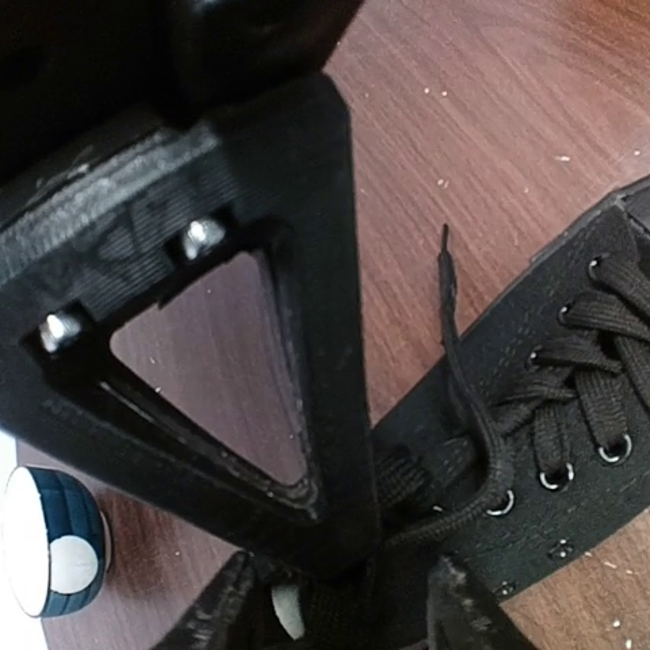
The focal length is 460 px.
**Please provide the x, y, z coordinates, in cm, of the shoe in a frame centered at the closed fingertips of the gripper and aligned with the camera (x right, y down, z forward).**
(6.5, -4.3, 0.7)

